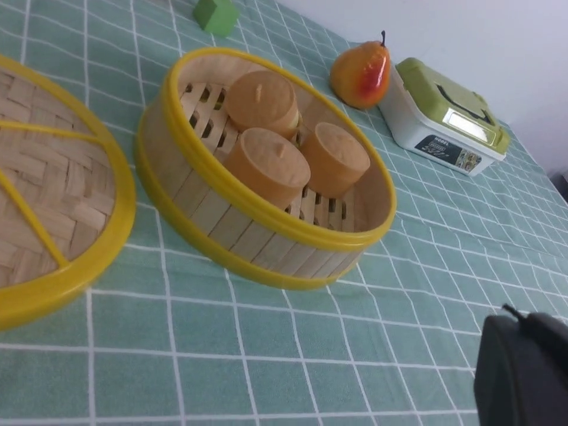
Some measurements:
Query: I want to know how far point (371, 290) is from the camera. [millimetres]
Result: approx. 471 millimetres
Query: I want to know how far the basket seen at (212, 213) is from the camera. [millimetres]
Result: approx. 368 millimetres
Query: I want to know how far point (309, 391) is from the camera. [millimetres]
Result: approx. 356 millimetres
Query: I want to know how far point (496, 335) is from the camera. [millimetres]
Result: approx. 104 millimetres
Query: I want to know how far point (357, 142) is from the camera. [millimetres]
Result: approx. 499 millimetres
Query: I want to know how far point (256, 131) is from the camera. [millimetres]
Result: approx. 405 millimetres
